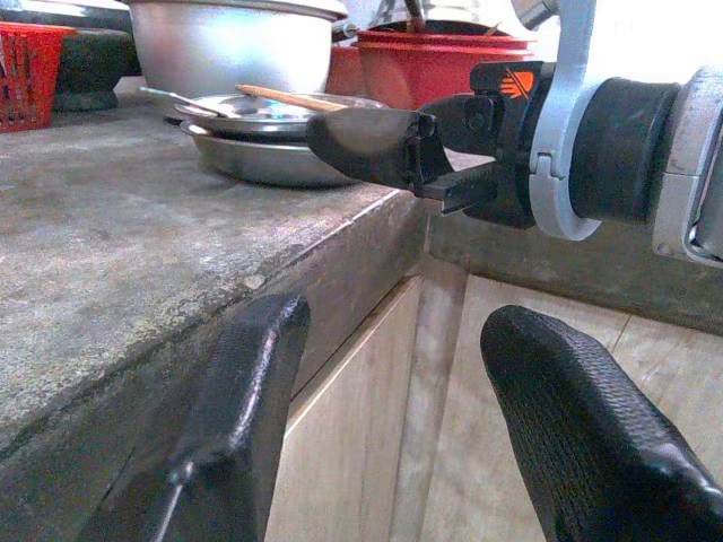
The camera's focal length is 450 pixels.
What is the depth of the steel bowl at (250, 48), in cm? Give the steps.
Actual size ≈ 19.5 cm
Edge pixels: (137, 48), (329, 48)
Size in pixels = 329 − 137 = 192 px
Depth = focal length × actual size / size in pixels = 450 × 19.5 / 192 = 45.7 cm
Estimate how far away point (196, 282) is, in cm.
17.3
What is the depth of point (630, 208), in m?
0.136
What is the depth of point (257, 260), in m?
0.194
